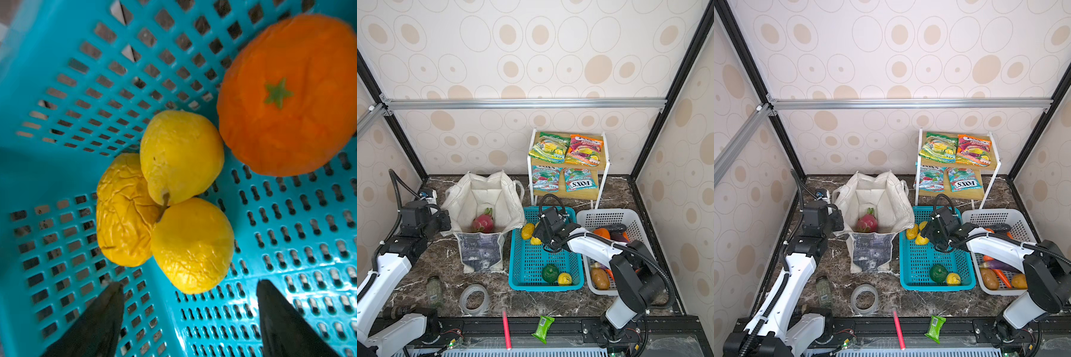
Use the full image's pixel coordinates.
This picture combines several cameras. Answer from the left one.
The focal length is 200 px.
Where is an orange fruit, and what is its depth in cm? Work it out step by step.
Pixel: (294, 92)
Edge pixels: (248, 44), (344, 146)
Apparent size = √((344 − 248)² + (146 − 44)²) = 140 px
Actual size ≈ 5.7 cm
Distance from the camera = focal length × actual size ÷ apparent size = 200 × 5.7 ÷ 140 = 8.1 cm
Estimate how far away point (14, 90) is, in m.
0.095
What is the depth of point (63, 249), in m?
0.148
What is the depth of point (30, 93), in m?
0.098
